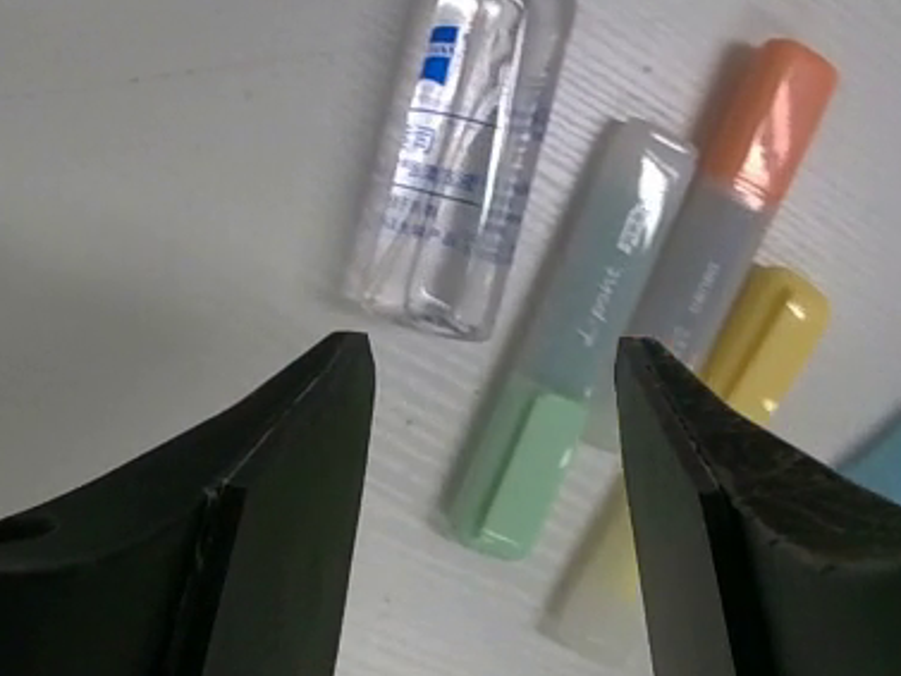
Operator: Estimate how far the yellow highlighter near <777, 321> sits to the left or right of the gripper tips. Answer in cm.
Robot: 7.4 centimeters to the right
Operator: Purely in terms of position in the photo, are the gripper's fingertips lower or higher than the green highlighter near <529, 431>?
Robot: higher
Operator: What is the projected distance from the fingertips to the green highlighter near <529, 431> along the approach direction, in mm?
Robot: 31 millimeters
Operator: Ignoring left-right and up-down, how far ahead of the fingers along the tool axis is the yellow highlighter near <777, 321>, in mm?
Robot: 63 millimeters
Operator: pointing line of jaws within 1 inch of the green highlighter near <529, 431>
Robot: no
